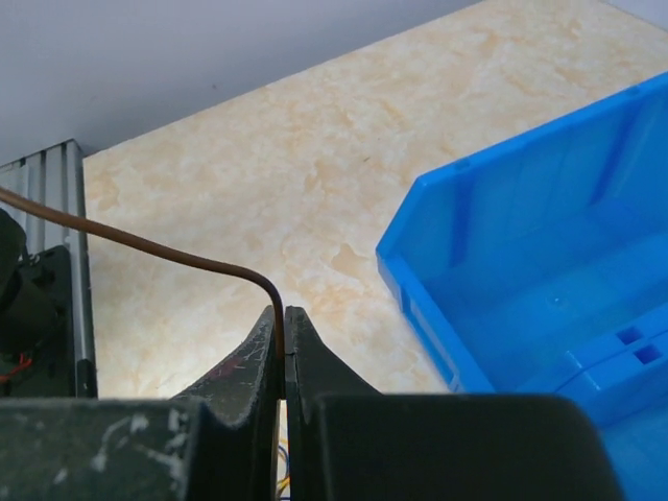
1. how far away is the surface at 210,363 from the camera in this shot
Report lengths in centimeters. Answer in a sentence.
The surface at 210,363 appears at a camera distance of 36.9 cm.
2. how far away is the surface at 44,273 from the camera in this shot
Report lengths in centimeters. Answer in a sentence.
The surface at 44,273 appears at a camera distance of 44.0 cm.
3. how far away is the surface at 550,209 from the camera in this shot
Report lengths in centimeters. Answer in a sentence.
The surface at 550,209 appears at a camera distance of 38.5 cm.
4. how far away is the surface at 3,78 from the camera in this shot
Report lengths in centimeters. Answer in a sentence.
The surface at 3,78 appears at a camera distance of 51.9 cm.
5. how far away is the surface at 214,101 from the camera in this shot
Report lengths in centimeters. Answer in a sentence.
The surface at 214,101 appears at a camera distance of 64.7 cm.
